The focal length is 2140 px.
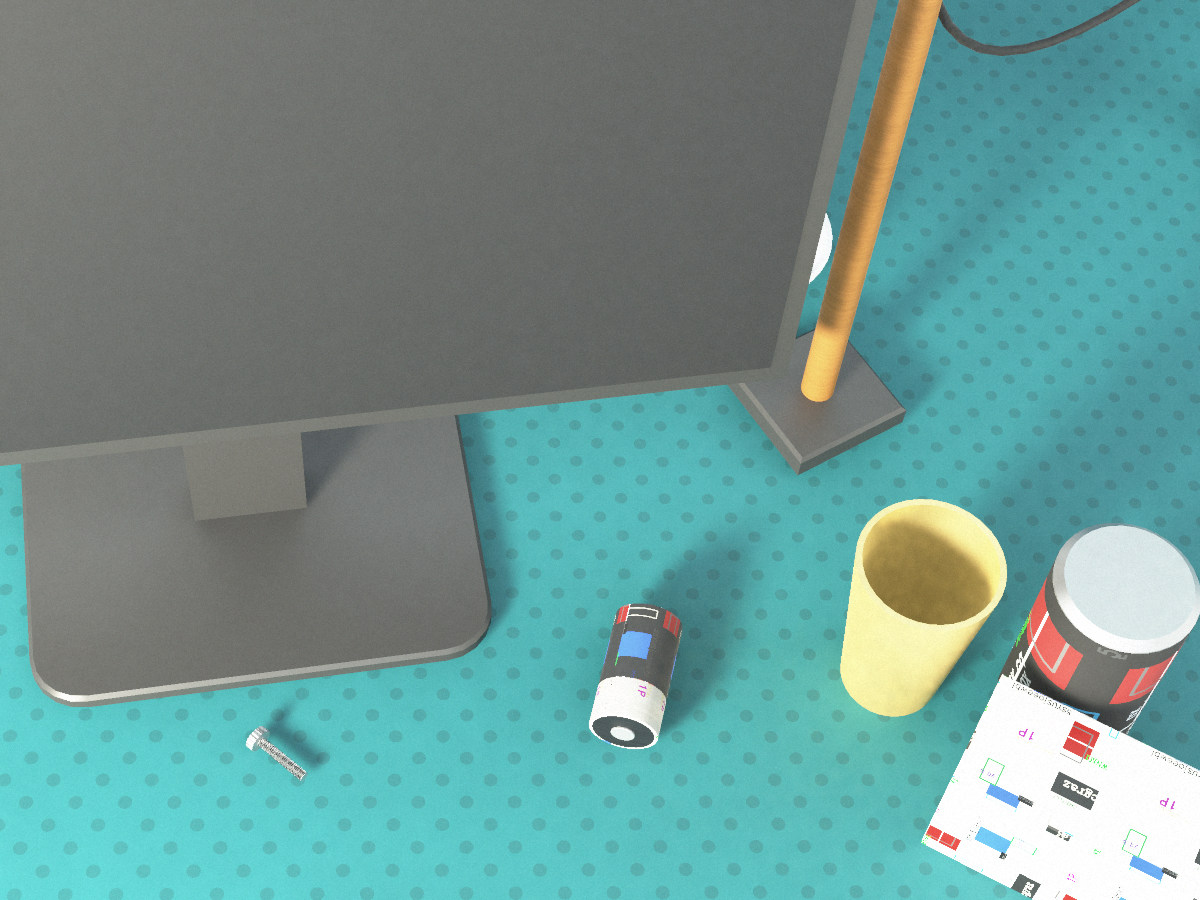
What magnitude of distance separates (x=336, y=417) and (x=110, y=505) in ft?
0.477

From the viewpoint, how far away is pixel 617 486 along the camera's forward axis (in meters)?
1.092

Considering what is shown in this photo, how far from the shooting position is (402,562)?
1.048 meters

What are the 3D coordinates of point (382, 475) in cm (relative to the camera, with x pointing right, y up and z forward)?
(-10.9, -1.3, 107.5)

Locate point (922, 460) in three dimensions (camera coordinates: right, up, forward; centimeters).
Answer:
(16.8, -0.5, 111.4)

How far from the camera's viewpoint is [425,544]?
3.458 ft

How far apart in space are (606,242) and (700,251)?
0.146 feet

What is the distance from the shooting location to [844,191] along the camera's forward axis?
1.213 metres

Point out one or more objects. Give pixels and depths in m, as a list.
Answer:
- cup (923,585): 1.019 m
- monitor (364,285): 0.905 m

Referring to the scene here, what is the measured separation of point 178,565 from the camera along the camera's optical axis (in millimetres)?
1038

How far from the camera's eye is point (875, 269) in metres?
1.183

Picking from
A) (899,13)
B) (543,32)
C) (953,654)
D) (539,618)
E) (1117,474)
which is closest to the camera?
(543,32)

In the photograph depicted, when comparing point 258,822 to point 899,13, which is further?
point 258,822

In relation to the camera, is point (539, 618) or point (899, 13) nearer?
point (899, 13)

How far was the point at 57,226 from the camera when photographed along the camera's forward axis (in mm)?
839

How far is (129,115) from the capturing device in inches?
31.30

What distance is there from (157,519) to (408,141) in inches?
11.89

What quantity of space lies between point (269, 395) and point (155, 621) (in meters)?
0.138
